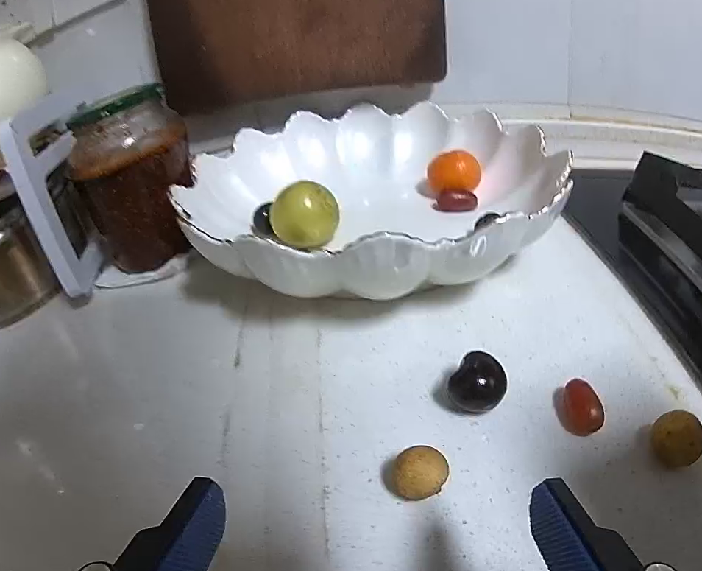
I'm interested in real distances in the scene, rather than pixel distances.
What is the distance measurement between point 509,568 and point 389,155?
0.370 m

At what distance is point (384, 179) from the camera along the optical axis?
1.365 feet

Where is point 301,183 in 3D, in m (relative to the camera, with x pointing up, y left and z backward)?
(0.071, 0.035, -0.309)

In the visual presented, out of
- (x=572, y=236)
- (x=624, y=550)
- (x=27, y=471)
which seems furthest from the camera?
(x=572, y=236)

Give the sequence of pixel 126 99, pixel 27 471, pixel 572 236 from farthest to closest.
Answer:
pixel 572 236 → pixel 126 99 → pixel 27 471

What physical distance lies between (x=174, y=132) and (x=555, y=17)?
390mm

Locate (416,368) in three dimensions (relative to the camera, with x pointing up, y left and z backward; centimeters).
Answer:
(-4.3, -3.4, -23.2)

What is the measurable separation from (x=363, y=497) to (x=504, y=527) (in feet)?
0.198

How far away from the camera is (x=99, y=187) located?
0.982ft

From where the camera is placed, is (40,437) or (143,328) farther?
(143,328)

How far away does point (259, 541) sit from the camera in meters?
0.162

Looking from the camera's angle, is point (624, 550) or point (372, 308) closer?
point (624, 550)

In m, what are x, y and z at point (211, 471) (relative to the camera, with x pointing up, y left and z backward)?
(-0.085, 0.067, -0.194)

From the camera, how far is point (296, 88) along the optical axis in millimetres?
397

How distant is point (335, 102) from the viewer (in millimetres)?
437

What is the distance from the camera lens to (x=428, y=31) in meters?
0.369

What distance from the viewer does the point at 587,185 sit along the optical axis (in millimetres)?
391

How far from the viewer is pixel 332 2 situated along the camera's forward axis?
352mm

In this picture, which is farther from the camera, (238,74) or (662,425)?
(238,74)

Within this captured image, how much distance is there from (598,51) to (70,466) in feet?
1.963

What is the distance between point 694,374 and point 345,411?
7.81 inches

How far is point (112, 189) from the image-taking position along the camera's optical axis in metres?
0.302

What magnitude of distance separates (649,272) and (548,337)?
0.375 ft
